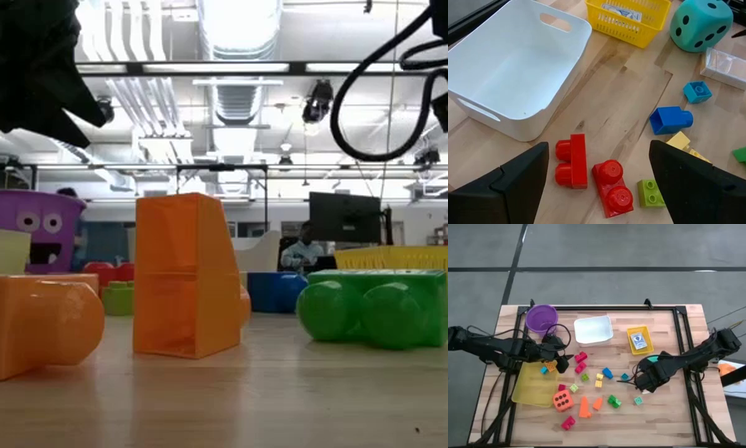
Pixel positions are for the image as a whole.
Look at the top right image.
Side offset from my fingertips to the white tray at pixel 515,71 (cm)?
Left by 12.3 cm
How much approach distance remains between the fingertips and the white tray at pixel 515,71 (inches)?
9.7 in
